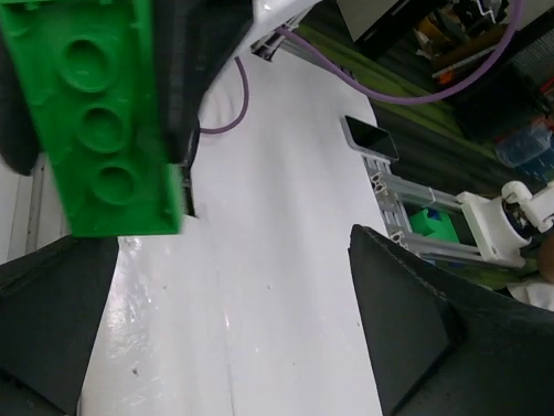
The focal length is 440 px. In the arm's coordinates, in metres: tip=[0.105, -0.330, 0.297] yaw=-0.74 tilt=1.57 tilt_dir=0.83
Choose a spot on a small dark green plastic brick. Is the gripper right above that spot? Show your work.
Small dark green plastic brick: at (80, 43)
Spot straight below the gripper: (37, 398)
Gap right in the image ≈ -0.066 m (measured parallel to the ground, though from here the point appears right of the landing spot)
Gap up in the image ≈ 0.002 m
Image right, in the arm's axes = (cos(yaw), sin(yaw)) = (cos(-0.74), sin(-0.74)) = (0.738, -0.674)
Image up, in the arm's axes = (-sin(yaw), cos(yaw)) = (0.674, 0.738)
Move = gap right · image right + gap up · image up = -0.066 · (0.738, -0.674) + 0.002 · (0.674, 0.738) = (-0.047, 0.046) m
Target = tip + move = (0.105, -0.330) + (-0.047, 0.046) = (0.058, -0.284) m
Length of the move = √((-0.047)² + 0.046²) = 0.066 m
Lined up (within 0.02 m)? 0.066 ≥ 0.02, so no
